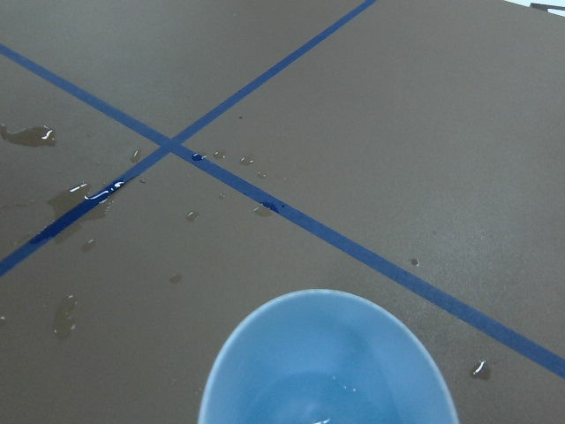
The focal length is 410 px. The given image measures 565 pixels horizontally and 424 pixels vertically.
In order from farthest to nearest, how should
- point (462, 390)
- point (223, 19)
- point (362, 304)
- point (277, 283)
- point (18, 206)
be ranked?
point (223, 19)
point (18, 206)
point (277, 283)
point (462, 390)
point (362, 304)

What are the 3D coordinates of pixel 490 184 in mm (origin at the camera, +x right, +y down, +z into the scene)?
(142, -18, 278)

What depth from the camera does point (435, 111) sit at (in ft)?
1.076

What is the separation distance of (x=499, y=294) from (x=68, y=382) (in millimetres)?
228

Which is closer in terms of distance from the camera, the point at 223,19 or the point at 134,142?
the point at 134,142

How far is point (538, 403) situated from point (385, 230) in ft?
0.379

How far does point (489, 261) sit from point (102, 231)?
0.234m

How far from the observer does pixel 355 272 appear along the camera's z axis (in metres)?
0.235

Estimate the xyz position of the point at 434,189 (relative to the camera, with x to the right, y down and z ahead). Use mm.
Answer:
(103, -14, 275)

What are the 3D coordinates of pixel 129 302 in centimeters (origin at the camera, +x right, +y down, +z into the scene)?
(-8.4, 5.0, 22.3)

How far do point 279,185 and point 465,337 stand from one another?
14.4cm

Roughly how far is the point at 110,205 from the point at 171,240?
53mm

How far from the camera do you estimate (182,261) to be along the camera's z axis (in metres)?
0.240

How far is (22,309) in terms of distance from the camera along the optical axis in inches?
8.68

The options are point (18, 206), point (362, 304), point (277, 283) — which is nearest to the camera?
point (362, 304)

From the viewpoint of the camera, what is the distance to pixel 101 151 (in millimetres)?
300

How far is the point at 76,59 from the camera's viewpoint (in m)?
0.379

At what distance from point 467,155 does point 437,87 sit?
0.274 ft

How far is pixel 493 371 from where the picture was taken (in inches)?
7.85

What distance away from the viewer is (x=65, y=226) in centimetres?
25.6

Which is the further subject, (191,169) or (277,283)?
(191,169)

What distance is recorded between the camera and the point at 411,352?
16.7cm

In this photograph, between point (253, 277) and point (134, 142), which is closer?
point (253, 277)
